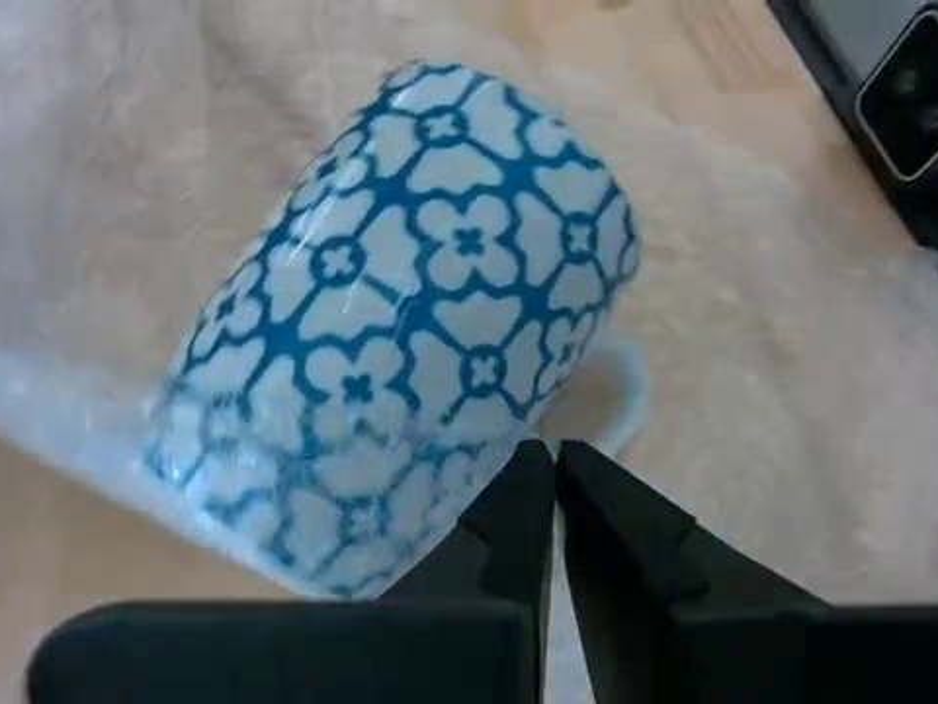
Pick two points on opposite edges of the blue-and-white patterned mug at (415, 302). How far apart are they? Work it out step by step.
Real size ≈ 10.3 cm
Endpoints: (243, 537), (552, 116)
Apparent size = √((552 - 243)² + (537 - 116)²) = 522 px
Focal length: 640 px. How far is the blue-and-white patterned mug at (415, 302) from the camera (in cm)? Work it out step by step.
Distance = focal length × real size / apparent size = 640 × 10.3 / 522 = 12.6 cm
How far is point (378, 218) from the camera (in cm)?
12.0
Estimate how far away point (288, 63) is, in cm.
25.3
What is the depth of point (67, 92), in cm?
24.2
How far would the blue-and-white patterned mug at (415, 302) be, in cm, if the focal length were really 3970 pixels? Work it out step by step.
Distance = focal length × real size / apparent size = 3970 × 10.3 / 522 = 78.3 cm
